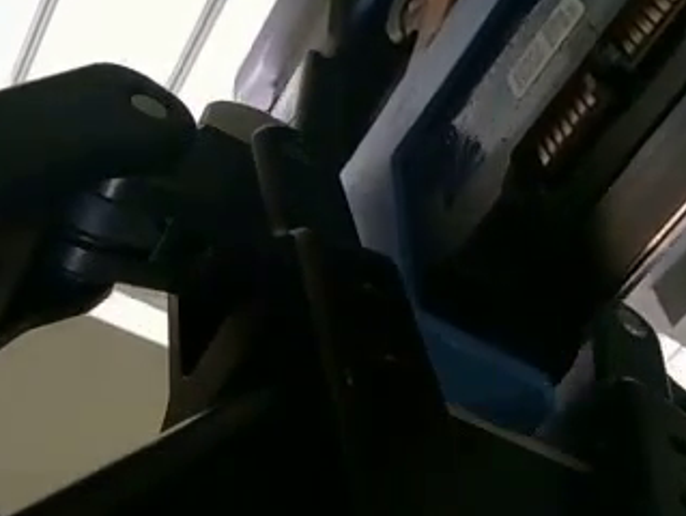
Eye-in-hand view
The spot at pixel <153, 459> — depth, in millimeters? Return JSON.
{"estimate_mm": 75}
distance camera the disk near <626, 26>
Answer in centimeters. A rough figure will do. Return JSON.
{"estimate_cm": 9}
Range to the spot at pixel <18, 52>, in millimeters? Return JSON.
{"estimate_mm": 243}
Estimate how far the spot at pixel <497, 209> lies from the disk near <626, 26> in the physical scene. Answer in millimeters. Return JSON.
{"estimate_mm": 24}
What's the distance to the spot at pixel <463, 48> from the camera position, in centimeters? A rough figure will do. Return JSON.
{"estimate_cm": 12}
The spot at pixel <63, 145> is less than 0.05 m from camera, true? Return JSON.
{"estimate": false}
